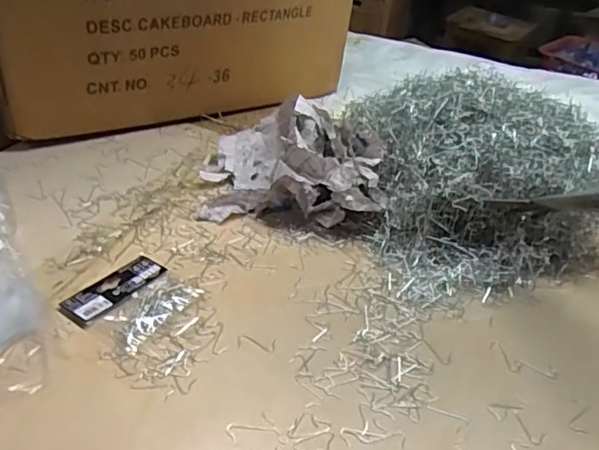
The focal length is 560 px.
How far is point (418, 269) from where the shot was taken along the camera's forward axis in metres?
0.576

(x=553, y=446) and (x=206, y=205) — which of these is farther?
(x=206, y=205)

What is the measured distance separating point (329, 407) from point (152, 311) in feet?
0.594

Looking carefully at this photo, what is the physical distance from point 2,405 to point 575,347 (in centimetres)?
49.5

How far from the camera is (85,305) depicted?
508 millimetres

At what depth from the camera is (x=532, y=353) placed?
1.672 feet

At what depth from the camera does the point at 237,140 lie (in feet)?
2.367

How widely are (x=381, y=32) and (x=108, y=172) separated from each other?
1563 millimetres

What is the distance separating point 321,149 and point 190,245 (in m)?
0.185

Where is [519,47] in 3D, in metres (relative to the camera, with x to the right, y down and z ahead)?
(0.810, -0.652, 2.044)

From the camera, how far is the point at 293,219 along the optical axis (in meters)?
0.647

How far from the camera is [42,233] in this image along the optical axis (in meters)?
0.596

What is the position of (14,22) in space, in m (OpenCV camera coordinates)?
(-0.323, -0.229, 0.629)

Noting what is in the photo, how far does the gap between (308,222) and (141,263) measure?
0.629ft

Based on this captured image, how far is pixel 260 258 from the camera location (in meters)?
0.593

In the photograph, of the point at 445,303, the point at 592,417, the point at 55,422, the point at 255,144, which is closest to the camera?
the point at 55,422

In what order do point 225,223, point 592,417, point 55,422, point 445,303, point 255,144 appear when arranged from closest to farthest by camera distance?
point 55,422
point 592,417
point 445,303
point 225,223
point 255,144

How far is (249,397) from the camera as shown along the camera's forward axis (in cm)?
44.8

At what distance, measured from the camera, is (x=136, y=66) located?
727 mm

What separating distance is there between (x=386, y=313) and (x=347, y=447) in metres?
0.150

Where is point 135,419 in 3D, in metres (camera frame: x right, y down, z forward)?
(-0.125, 0.148, 0.424)

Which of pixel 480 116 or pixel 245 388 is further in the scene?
pixel 480 116

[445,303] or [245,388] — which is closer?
[245,388]
